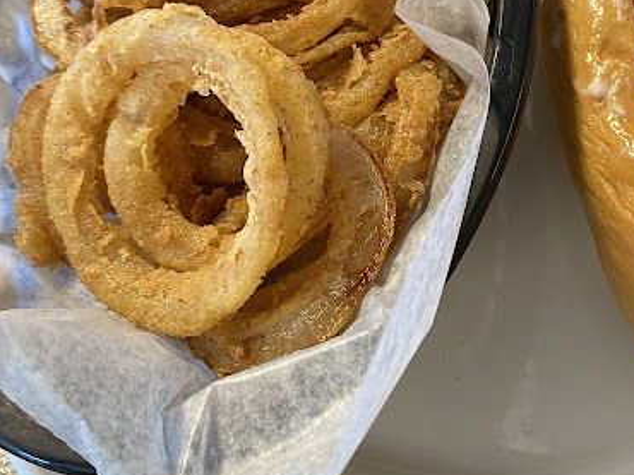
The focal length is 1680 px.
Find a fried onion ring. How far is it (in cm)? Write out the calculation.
Location: (319, 276)
Opposite edges: (223, 374), (384, 177)
Apparent size = sqrt((384 - 223)**2 + (374 - 177)**2) = 254 px
Actual size ~ 6.1 cm
Distance = focal length * actual size / apparent size = 1680 * 6.1 / 254 = 40.3 cm
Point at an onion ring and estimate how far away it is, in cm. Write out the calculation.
Location: (84, 156)
Opposite edges: (160, 331), (177, 6)
Apparent size = sqrt((177 - 160)**2 + (331 - 6)**2) = 325 px
Actual size ~ 7.8 cm
Distance = focal length * actual size / apparent size = 1680 * 7.8 / 325 = 40.3 cm
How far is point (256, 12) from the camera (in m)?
0.45
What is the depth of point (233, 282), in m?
0.39
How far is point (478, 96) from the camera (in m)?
0.42
